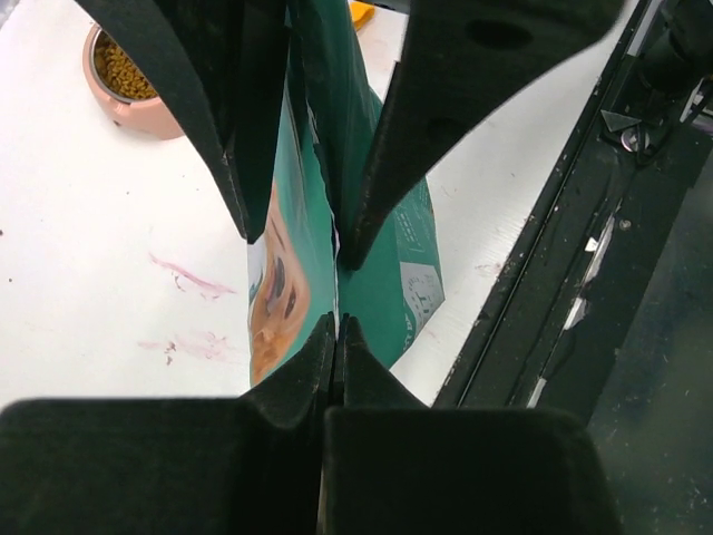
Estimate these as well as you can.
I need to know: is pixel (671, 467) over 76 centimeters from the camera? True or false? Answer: false
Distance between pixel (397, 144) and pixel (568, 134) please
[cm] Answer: about 48.9 centimeters
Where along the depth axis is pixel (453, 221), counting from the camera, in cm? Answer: about 49.3 centimeters
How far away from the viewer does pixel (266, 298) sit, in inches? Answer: about 8.3 inches
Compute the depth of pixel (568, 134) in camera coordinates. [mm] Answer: about 500 millimeters
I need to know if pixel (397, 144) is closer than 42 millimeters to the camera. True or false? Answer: false
